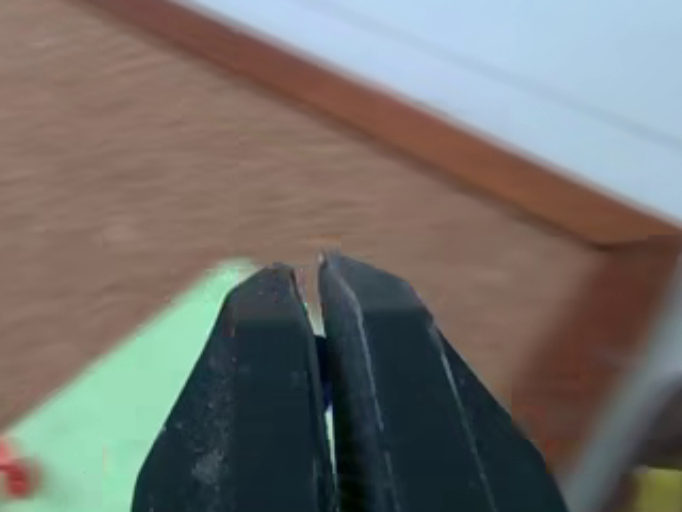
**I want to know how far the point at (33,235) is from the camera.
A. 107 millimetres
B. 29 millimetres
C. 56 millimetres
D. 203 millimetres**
D

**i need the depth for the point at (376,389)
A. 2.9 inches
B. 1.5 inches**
A

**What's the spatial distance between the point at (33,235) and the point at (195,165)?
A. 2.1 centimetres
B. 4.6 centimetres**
B

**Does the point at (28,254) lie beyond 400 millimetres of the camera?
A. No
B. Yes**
A

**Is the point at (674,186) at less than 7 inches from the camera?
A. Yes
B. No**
B

